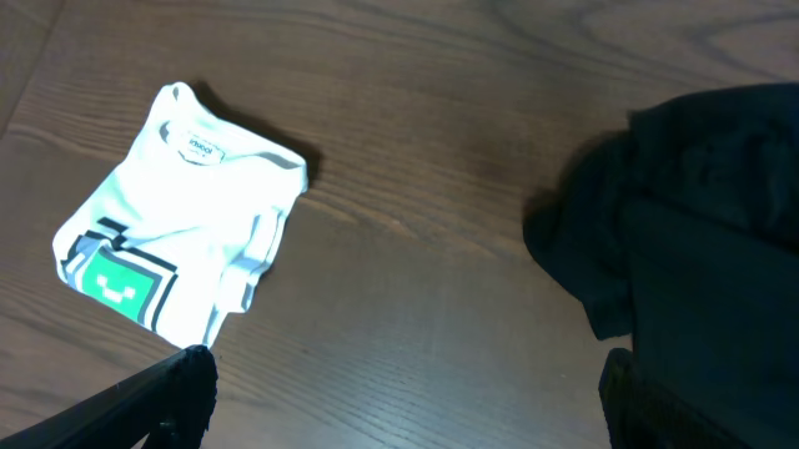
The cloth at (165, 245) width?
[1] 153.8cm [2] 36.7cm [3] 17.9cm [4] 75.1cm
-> 3
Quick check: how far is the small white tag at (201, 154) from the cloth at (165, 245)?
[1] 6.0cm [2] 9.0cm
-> 2
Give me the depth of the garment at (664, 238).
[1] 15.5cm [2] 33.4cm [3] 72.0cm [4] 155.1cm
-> 2
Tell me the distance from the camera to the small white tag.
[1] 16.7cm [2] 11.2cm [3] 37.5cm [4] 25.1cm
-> 3
